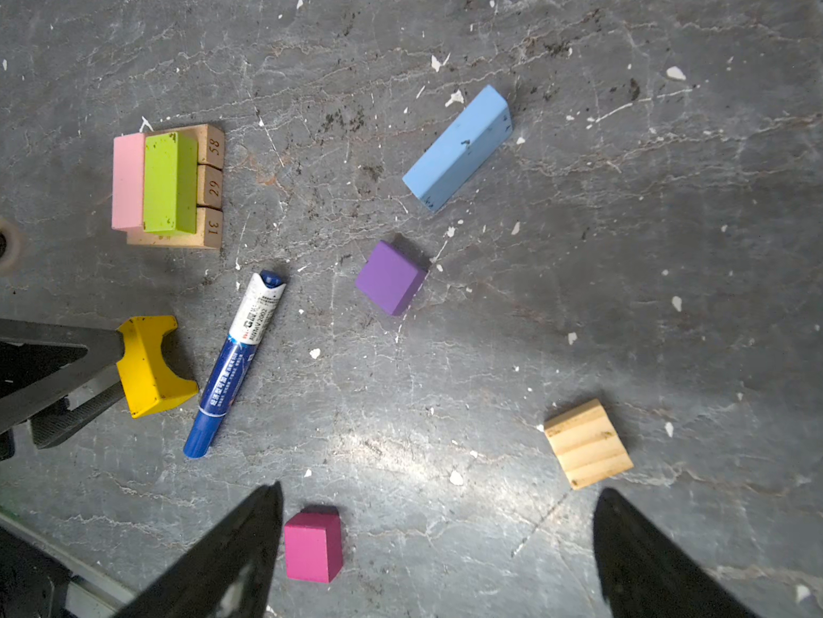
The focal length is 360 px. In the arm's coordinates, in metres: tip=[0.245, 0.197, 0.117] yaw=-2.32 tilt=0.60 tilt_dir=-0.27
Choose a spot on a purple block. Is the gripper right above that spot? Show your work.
Purple block: pixel (390, 279)
Where the gripper would land: (493, 409)
Gap right in the picture ~ -0.054 m
Gap up in the picture ~ 0.067 m
Picture right, in the arm's axes = (cos(yaw), sin(yaw)) = (cos(-2.32), sin(-2.32)) = (-0.681, -0.732)
Picture up, in the arm's axes = (-sin(yaw), cos(yaw)) = (0.732, -0.681)
Move = gap right * picture right + gap up * picture up = -0.054 * (-0.681, -0.732) + 0.067 * (0.732, -0.681) = (0.086, -0.006) m
Goal = tip + move = (0.245, 0.197) + (0.086, -0.006) = (0.331, 0.191) m
Length of the move = sqrt(0.086**2 + (-0.006)**2) = 0.086 m
Lined up (within 0.02 m)? 0.086 >= 0.02, so no
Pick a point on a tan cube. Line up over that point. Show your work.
Tan cube: pixel (581, 435)
Where the gripper would land: (493, 409)
Gap right in the picture ~ 0.044 m
Gap up in the picture ~ -0.005 m
Picture right, in the arm's axes = (cos(yaw), sin(yaw)) = (cos(-2.32), sin(-2.32)) = (-0.681, -0.732)
Picture up, in the arm's axes = (-sin(yaw), cos(yaw)) = (0.732, -0.681)
Move = gap right * picture right + gap up * picture up = 0.044 * (-0.681, -0.732) + (-0.005) * (0.732, -0.681) = (-0.034, -0.029) m
Goal = tip + move = (0.245, 0.197) + (-0.034, -0.029) = (0.211, 0.168) m
Length of the move = sqrt((-0.034)**2 + (-0.029)**2) = 0.045 m
Lined up to begin with (within 0.02 m)? 0.045 >= 0.02, so no
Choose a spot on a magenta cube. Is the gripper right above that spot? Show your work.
Magenta cube: pixel (312, 530)
Where the gripper would land: (493, 409)
Gap right in the picture ~ -0.105 m
Gap up in the picture ~ -0.069 m
Picture right, in the arm's axes = (cos(yaw), sin(yaw)) = (cos(-2.32), sin(-2.32)) = (-0.681, -0.732)
Picture up, in the arm's axes = (-sin(yaw), cos(yaw)) = (0.732, -0.681)
Move = gap right * picture right + gap up * picture up = -0.105 * (-0.681, -0.732) + (-0.069) * (0.732, -0.681) = (0.021, 0.124) m
Goal = tip + move = (0.245, 0.197) + (0.021, 0.124) = (0.266, 0.321) m
Length of the move = sqrt(0.021**2 + 0.124**2) = 0.126 m
Lined up (within 0.02 m)? 0.126 >= 0.02, so no
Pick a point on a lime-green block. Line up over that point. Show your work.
Lime-green block: pixel (170, 150)
Where the gripper would land: (493, 409)
Gap right in the picture ~ -0.202 m
Gap up in the picture ~ 0.150 m
Picture right, in the arm's axes = (cos(yaw), sin(yaw)) = (cos(-2.32), sin(-2.32)) = (-0.681, -0.732)
Picture up, in the arm's axes = (-sin(yaw), cos(yaw)) = (0.732, -0.681)
Move = gap right * picture right + gap up * picture up = -0.202 * (-0.681, -0.732) + 0.150 * (0.732, -0.681) = (0.247, 0.046) m
Goal = tip + move = (0.245, 0.197) + (0.247, 0.046) = (0.492, 0.243) m
Length of the move = sqrt(0.247**2 + 0.046**2) = 0.251 m
Lined up to begin with (within 0.02 m)? 0.251 >= 0.02, so no
